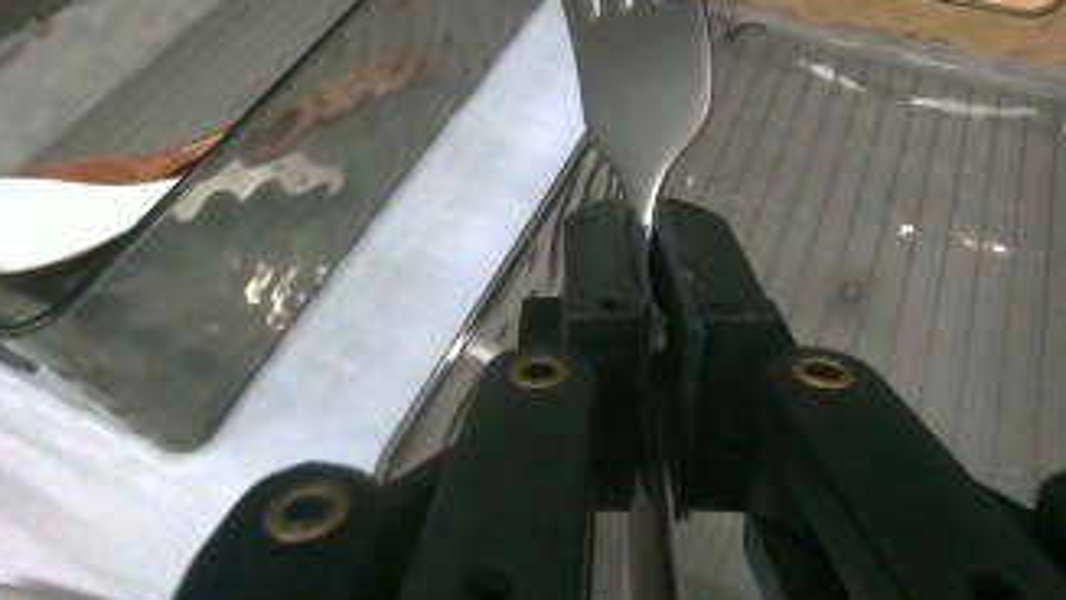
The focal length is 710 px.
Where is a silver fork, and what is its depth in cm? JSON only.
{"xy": [634, 14], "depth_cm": 10.2}
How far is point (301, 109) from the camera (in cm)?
19.9
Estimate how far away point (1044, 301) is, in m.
0.223
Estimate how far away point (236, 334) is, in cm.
20.5
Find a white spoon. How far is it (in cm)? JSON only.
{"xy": [11, 223], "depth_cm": 23.2}
